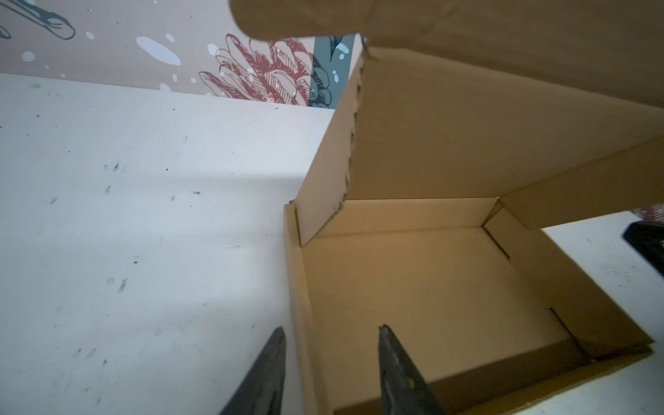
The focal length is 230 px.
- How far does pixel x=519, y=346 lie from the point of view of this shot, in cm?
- Estimated at 21.6 cm.
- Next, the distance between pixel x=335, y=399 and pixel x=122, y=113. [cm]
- About 44.0 cm apart.
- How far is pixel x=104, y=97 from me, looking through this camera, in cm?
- 36.3 cm, roughly.
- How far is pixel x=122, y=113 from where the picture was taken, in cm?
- I'd estimate 34.5 cm.
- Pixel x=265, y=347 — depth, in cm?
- It's about 8.1 cm away.
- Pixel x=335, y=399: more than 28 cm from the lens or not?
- no
